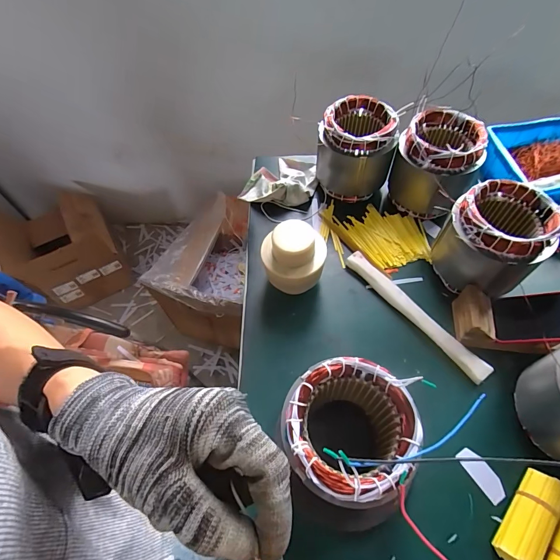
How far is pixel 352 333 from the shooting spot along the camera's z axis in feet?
1.991

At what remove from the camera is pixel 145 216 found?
1619mm

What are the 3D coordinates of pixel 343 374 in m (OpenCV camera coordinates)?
(0.078, 0.114, 0.416)

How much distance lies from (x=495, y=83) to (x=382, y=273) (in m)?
1.266

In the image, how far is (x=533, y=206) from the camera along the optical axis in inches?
21.94

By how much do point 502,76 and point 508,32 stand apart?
0.192m

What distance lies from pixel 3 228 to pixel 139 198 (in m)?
0.537

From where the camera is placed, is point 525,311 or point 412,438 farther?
point 525,311

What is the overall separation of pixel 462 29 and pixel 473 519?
58.82 inches

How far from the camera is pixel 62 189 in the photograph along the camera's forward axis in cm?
149.6

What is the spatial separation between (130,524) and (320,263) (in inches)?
16.54

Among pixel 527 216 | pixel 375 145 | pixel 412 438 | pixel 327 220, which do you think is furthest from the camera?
pixel 327 220

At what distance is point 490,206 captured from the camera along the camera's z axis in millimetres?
590

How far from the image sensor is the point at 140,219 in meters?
1.634

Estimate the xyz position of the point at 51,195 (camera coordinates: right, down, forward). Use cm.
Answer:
(-100.0, -36.9, 150.2)

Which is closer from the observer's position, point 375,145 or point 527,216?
point 527,216

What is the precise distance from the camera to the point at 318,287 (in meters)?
0.640

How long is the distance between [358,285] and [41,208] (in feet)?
4.957

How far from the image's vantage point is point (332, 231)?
72.5cm

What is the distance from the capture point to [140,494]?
0.163m

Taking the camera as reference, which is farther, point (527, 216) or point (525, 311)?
point (525, 311)

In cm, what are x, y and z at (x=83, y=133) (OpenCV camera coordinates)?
(-80.5, -60.0, 140.2)

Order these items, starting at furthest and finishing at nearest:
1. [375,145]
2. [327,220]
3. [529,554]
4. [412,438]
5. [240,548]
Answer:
[327,220], [375,145], [529,554], [412,438], [240,548]
